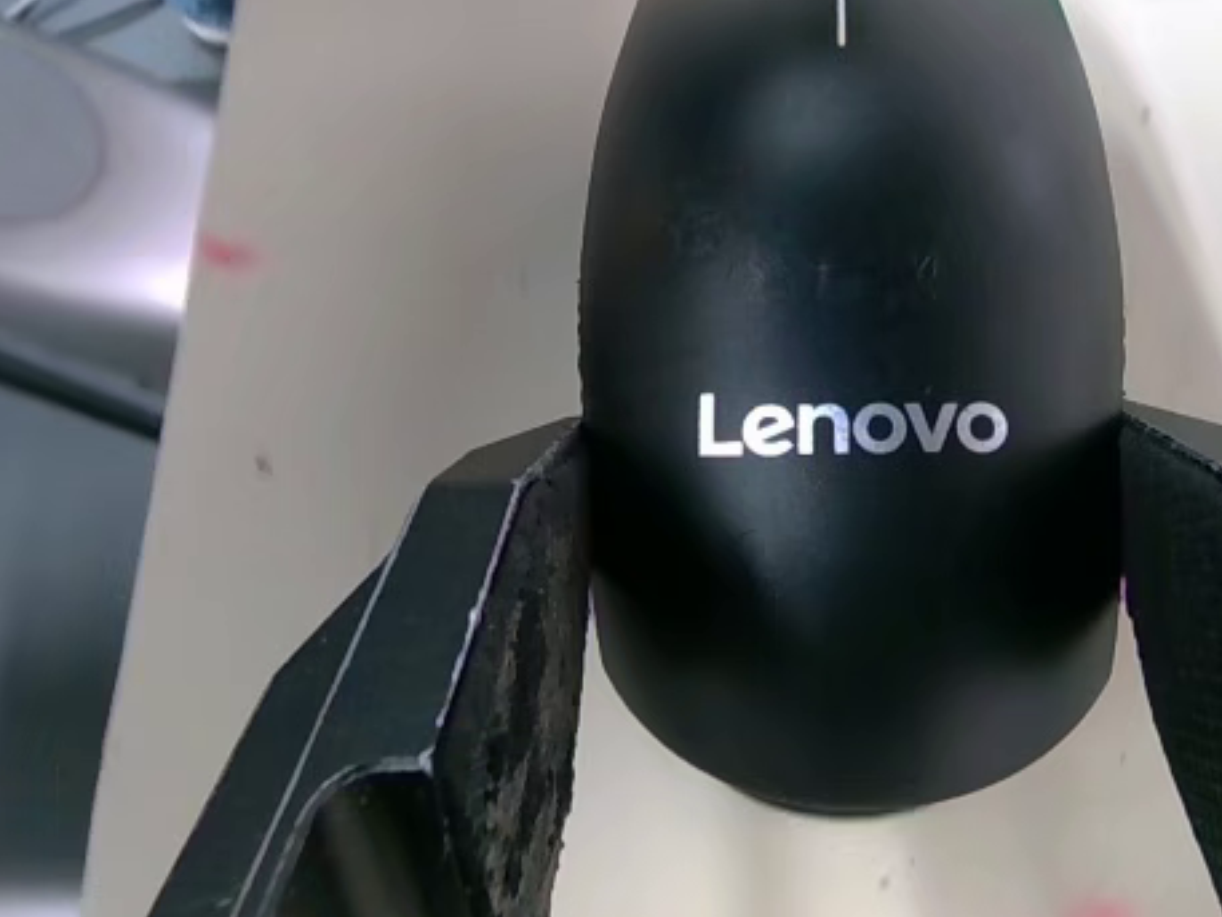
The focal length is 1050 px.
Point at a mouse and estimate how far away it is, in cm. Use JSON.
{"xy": [854, 284], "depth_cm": 8.9}
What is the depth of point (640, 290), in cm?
9.6
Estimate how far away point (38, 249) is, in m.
0.303
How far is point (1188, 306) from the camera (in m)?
0.163
